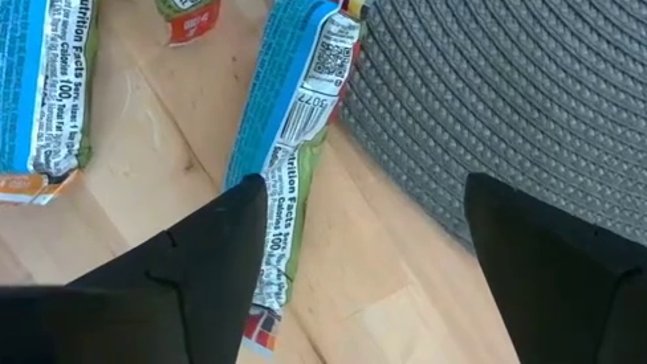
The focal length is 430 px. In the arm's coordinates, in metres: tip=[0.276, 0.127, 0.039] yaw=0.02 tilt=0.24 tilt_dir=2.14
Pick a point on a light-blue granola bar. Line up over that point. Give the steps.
Light-blue granola bar: pixel (297, 133)
Going straight down, the gripper lands at: (383, 154)
Gap right in the image: about -0.026 m
Gap up in the image: about 0.012 m
Image right, in the arm's axes = (cos(yaw), sin(yaw)) = (cos(0.02), sin(0.02)) = (1.000, 0.020)
Image up, in the arm's axes = (-sin(yaw), cos(yaw)) = (-0.020, 1.000)
Move = gap right * image right + gap up * image up = -0.026 * (1.000, 0.020) + 0.012 * (-0.020, 1.000) = (-0.026, 0.011) m
Target = tip + move = (0.276, 0.127) + (-0.026, 0.011) = (0.250, 0.138) m
Length of the move = sqrt((-0.026)^2 + 0.011^2) = 0.028 m
Lined up before the move (within 0.02 m)? 0.028 >= 0.02, so no
